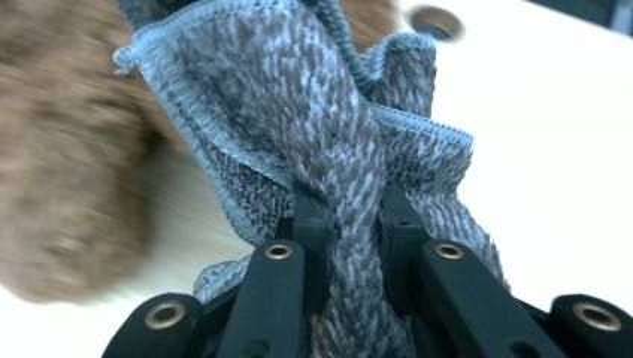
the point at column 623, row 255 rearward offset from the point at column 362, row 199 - 4 inches.
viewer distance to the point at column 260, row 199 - 4 inches.
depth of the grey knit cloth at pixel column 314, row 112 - 3 inches.
